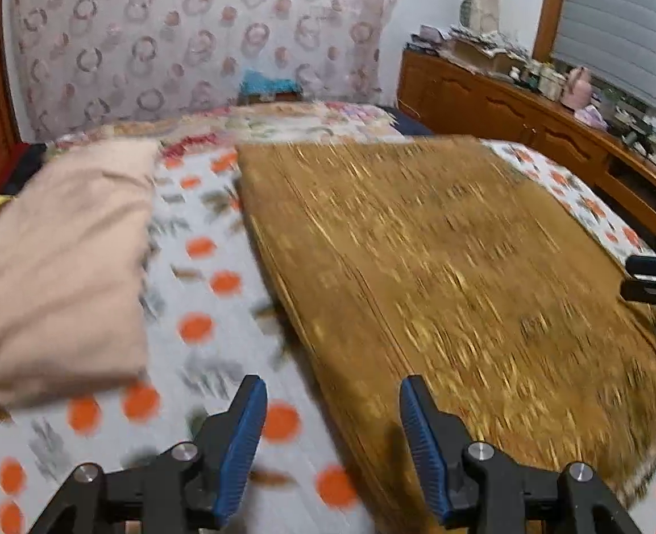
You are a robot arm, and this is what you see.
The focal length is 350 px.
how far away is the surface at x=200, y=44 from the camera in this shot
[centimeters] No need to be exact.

approximately 155 centimeters

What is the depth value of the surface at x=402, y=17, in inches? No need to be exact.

approximately 71 inches

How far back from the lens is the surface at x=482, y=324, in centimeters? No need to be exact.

approximately 18 centimeters

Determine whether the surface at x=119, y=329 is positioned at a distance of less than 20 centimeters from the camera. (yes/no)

yes

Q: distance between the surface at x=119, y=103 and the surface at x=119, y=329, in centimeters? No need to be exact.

approximately 201 centimeters

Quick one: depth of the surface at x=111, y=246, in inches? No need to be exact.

approximately 7 inches

